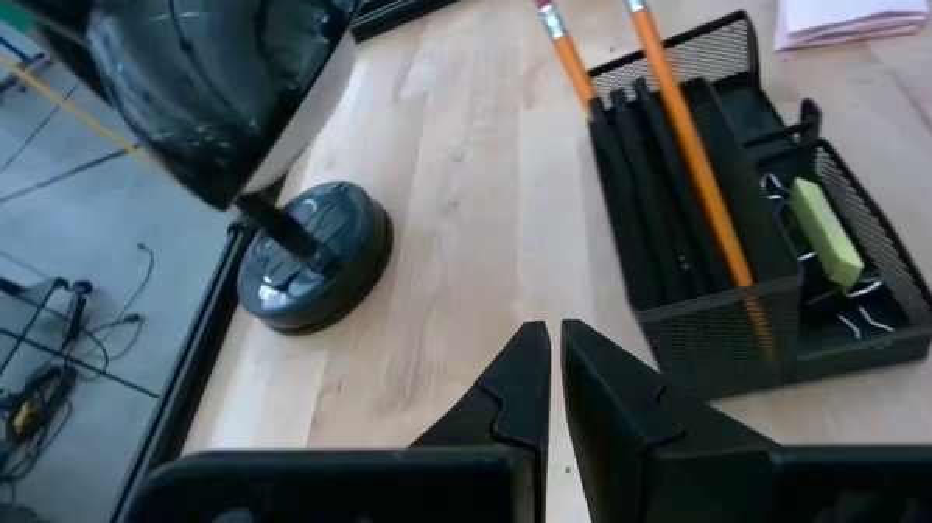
Prompt: Euclidean distance, fingertips → the black desk lamp near (209, 45)?
Response: 18.8cm

Prompt: What's the straight-line gap from fingertip to the organizer near (732, 351)?
Response: 11.9cm

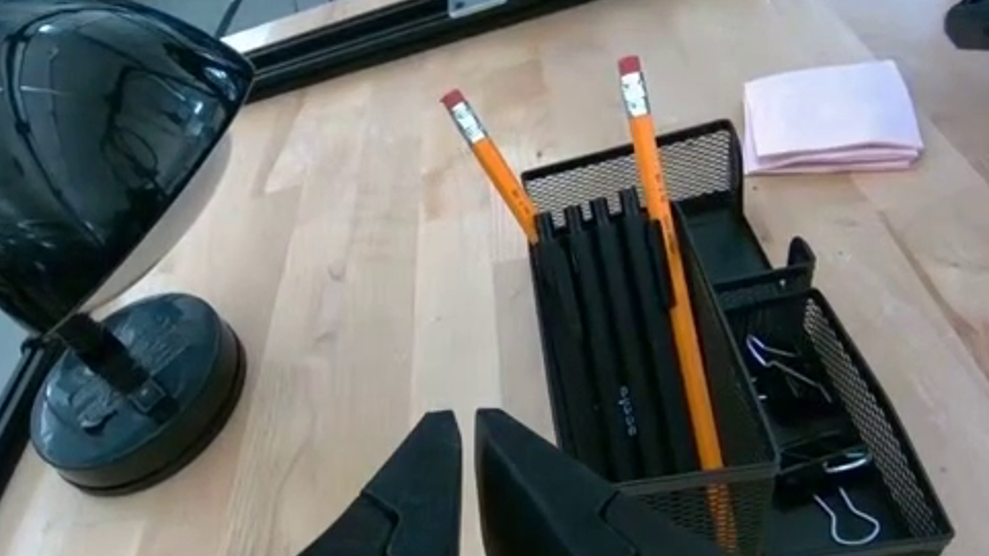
Prompt: Euclidean distance, fingertips → the pencil near (704, 427)?
Response: 12.6cm

Prompt: What's the straight-line gap from fingertip to the black gooseneck desk lamp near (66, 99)?
Response: 17.6cm

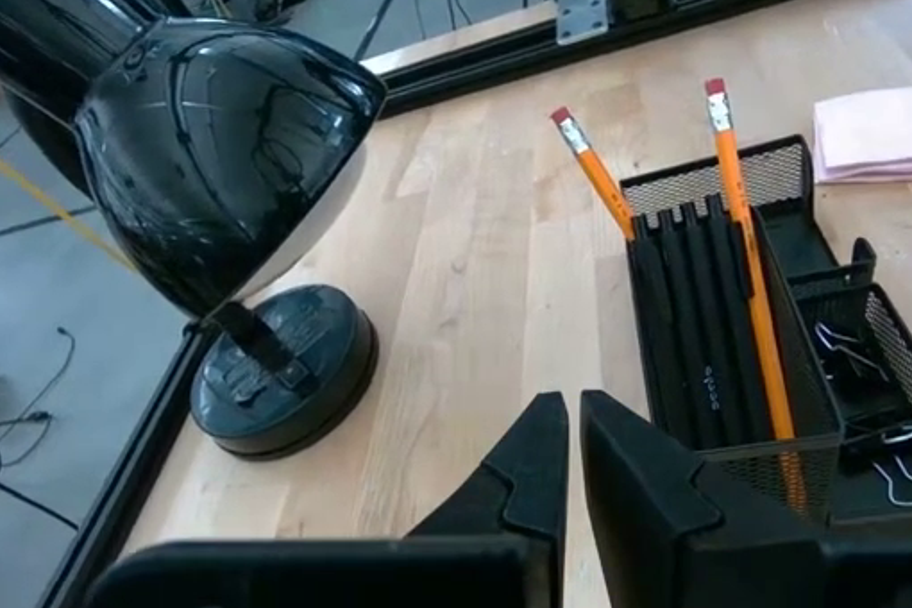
Prompt: Euclidean distance, fingertips → the black gooseneck desk lamp near (219, 111)?
Response: 17.8cm

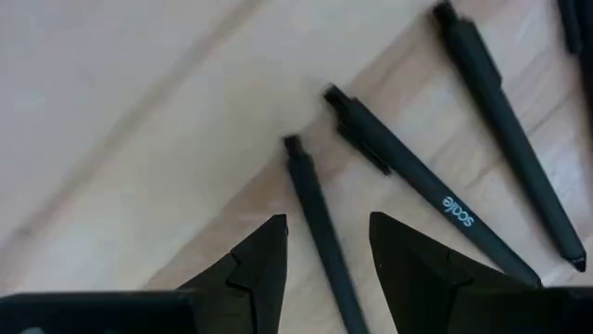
Prompt: Euclidean distance, fingertips → the dark pen near (464, 43)?
Response: 8.8cm

